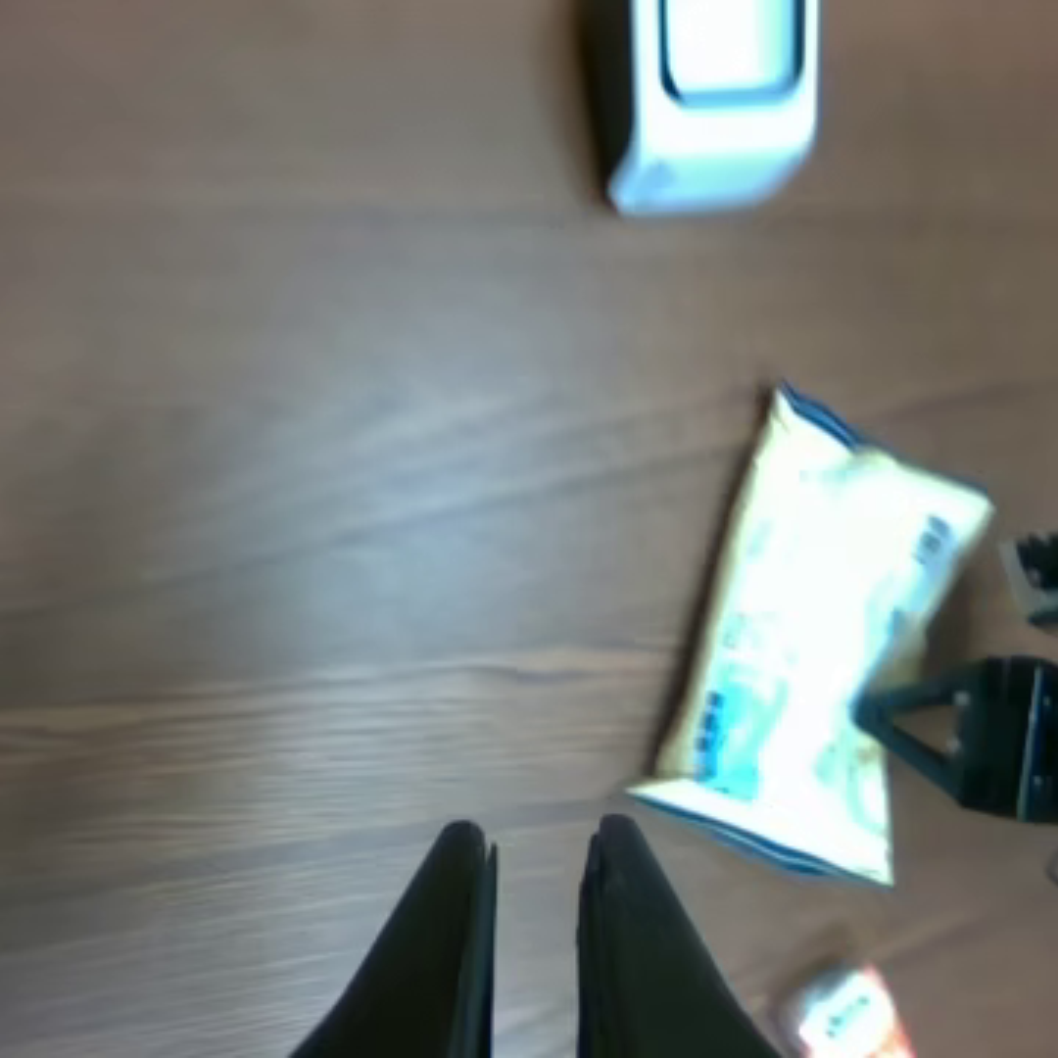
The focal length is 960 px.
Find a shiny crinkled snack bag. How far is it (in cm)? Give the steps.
Position in the image: (853, 533)
Opposite edges: (756, 851), (897, 458)
Span in the image = √((897 − 756)² + (851 − 458)²) = 418 px
True span ≈ 21.2 cm
Depth = focal length × true span ÷ span in the image = 960 × 21.2 ÷ 418 = 48.7 cm
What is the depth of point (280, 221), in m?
0.431
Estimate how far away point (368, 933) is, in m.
0.425
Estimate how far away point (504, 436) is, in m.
0.453
